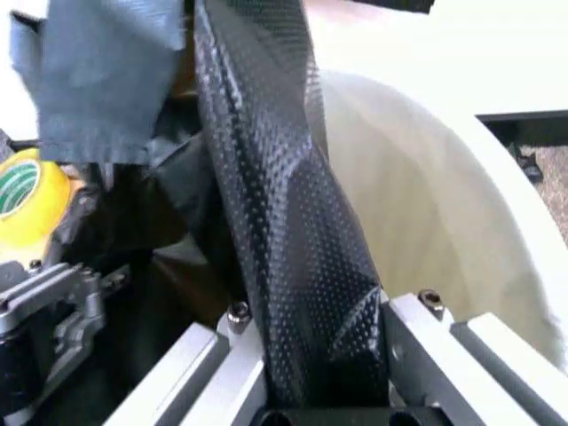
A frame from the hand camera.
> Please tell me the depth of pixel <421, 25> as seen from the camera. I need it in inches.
14.0 in.
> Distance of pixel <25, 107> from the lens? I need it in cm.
53.2 cm.
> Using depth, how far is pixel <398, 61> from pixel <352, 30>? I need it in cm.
7.3 cm.
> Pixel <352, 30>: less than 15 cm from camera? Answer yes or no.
No.
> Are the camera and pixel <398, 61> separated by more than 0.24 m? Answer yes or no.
Yes.
